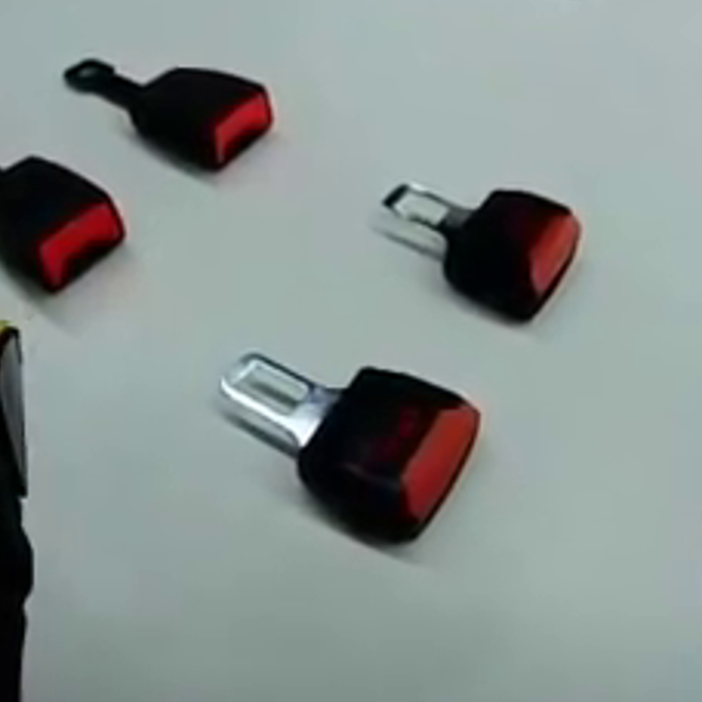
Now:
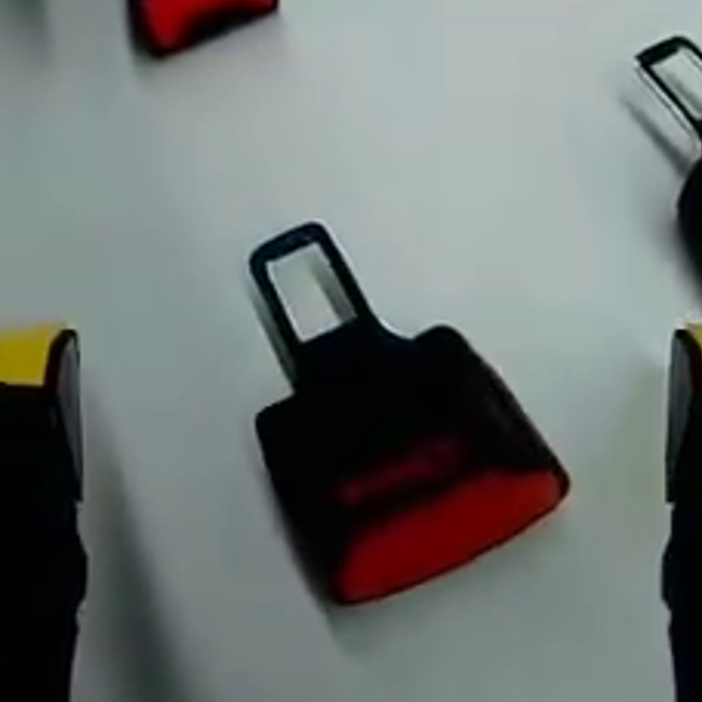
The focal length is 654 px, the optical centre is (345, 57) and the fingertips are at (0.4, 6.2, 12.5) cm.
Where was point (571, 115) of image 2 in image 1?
[350, 251]
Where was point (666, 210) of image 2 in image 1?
[437, 280]
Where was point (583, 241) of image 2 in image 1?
[398, 312]
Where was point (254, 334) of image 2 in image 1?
[236, 436]
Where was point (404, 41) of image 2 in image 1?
[224, 238]
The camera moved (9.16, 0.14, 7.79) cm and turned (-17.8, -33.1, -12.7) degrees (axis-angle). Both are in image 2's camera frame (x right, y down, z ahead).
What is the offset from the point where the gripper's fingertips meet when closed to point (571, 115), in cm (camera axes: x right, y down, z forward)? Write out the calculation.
In image 1: (350, 251)
Lens distortion: small
With the camera's turn undone = (350, 251) rotated by (17.8, 33.1, 12.7) degrees = (738, 96)
Disparity in x = 738 - 571 = 167 px
Pixels from centre = 738 - 345 = 393 px
Depth = (focal length × move right - pixels from centre × move ahead) / disparity = (654 × 9.16 - 393 × 7.79) / 167 = (5990.64 - 3061.47) / 167 = 2929.17 / 167 = 17.5 cm
Right of the camera ≈ 6.3 cm
Down from the camera ≈ 1.6 cm
From the fingertips = (right, down, depth) - fingertips = (6.3, 1.6, 17.5) - (0.4, 6.2, 12.5) = (5.9, -4.6, 5.0) cm
If I closed now, would that point be between the fingertips? no
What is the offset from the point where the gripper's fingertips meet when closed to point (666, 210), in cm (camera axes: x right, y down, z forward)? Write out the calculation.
In image 1: (437, 280)
Lens distortion: too large to triangulate
Depth by eye ≈ 15.4 cm
Right of the camera ≈ 8.4 cm
Down from the camera ≈ 4.1 cm
From the fingertips = (right, down, depth) - fingertips = (8.4, 4.1, 15.4) - (0.4, 6.2, 12.5) = (8.0, -2.1, 2.9) cm
If I closed now, would that point be between the fingertips? no
